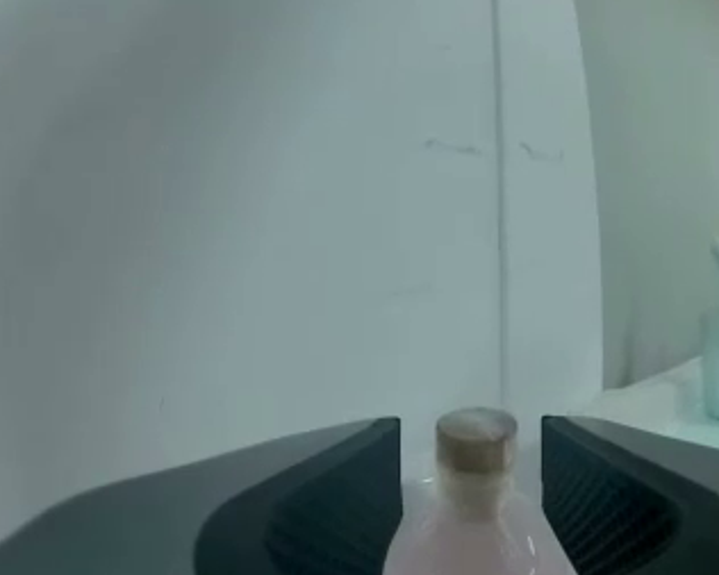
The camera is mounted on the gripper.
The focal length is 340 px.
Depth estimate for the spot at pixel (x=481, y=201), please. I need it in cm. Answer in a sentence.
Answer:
The spot at pixel (x=481, y=201) appears at a camera distance of 20.4 centimeters.
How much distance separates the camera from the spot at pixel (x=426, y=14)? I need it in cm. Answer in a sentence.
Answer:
The spot at pixel (x=426, y=14) has a depth from the camera of 19.5 centimeters.
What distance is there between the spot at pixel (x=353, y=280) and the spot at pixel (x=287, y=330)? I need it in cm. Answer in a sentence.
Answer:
The spot at pixel (x=353, y=280) and the spot at pixel (x=287, y=330) sit about 4.4 centimeters from each other.
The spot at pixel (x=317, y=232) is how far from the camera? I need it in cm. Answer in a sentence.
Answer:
From the lens, the spot at pixel (x=317, y=232) is about 19.3 centimeters away.
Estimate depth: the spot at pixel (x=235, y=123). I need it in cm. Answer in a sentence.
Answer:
The range from the camera to the spot at pixel (x=235, y=123) is 18.5 centimeters.
